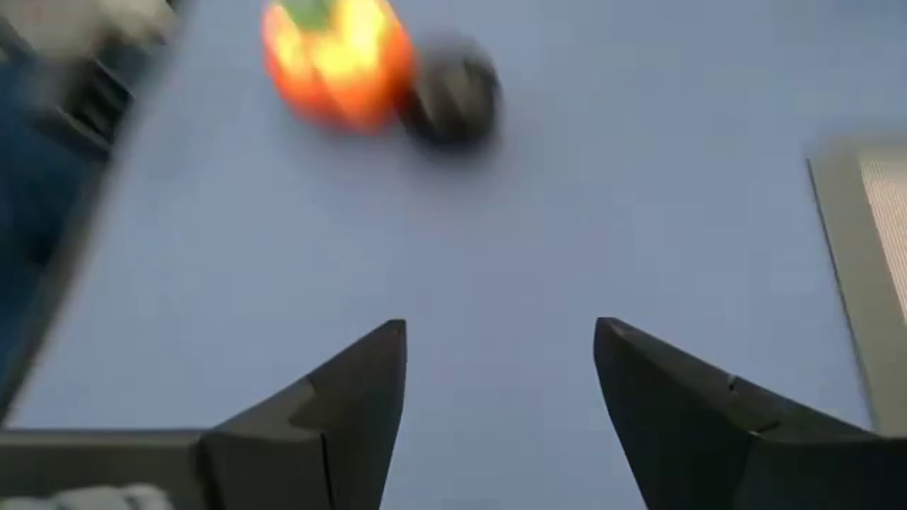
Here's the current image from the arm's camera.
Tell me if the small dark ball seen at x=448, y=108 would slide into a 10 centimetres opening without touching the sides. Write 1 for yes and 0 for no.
1
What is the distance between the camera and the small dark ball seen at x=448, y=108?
About 23.8 centimetres from the camera.
